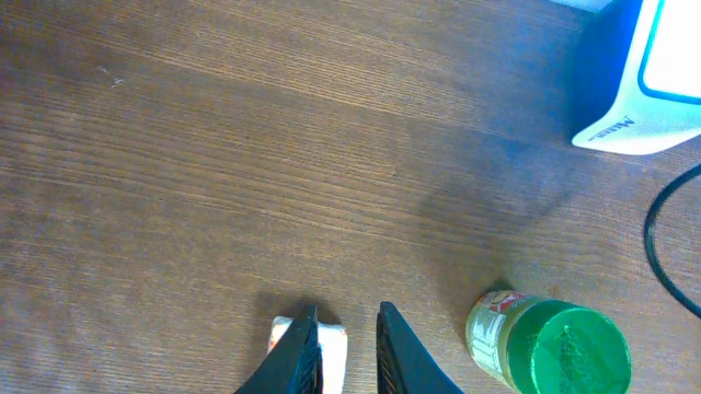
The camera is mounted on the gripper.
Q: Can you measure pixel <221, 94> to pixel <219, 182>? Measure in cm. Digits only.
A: 7.0
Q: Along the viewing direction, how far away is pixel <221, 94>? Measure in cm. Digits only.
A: 27.8
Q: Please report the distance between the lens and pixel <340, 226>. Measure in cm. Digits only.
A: 27.9
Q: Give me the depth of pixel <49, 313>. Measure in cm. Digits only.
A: 24.0
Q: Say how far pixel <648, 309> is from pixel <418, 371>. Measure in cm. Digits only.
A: 36.0
